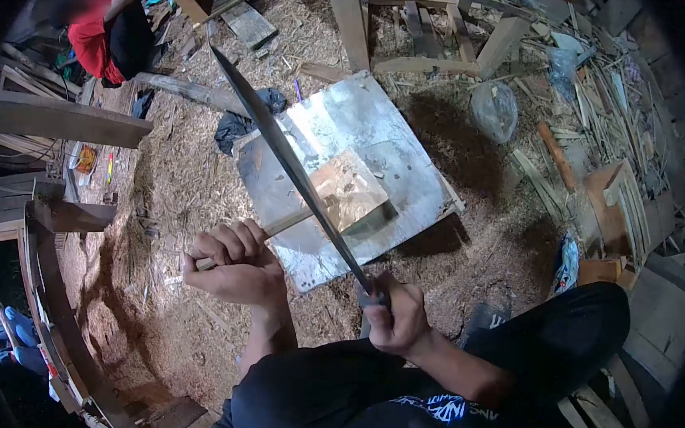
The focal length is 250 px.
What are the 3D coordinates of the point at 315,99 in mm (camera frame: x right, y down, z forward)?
(-50, -216, 426)

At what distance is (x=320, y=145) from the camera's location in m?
0.419

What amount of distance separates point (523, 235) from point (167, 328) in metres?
1.279

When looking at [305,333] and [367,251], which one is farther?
[305,333]

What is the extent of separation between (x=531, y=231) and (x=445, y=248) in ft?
0.846

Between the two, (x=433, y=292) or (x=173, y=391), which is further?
(x=173, y=391)

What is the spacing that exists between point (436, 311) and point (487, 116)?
494 millimetres

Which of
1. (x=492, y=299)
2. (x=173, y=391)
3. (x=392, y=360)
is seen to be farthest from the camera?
(x=173, y=391)

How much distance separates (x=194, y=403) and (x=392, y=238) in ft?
3.377

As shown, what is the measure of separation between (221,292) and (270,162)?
0.911 ft

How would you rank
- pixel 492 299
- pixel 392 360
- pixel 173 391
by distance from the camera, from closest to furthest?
pixel 392 360, pixel 492 299, pixel 173 391

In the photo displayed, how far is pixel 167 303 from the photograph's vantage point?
2.405 feet

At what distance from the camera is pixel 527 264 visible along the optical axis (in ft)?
1.654

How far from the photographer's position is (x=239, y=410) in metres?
0.177

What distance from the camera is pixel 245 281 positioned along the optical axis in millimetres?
219

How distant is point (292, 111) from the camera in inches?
16.89

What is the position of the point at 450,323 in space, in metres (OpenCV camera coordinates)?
(0.270, 0.269, 0.521)

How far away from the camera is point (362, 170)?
0.373 meters

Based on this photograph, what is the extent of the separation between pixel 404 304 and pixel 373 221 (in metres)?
0.183

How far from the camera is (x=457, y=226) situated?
556mm

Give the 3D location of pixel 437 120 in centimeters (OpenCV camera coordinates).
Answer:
(24.2, -23.7, 55.9)

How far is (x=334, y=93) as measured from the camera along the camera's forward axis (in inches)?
16.60
